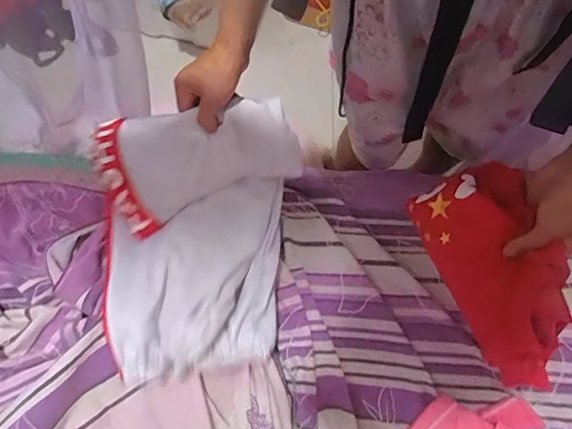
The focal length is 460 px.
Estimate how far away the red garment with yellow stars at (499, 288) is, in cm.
49.2
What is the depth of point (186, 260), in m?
0.500
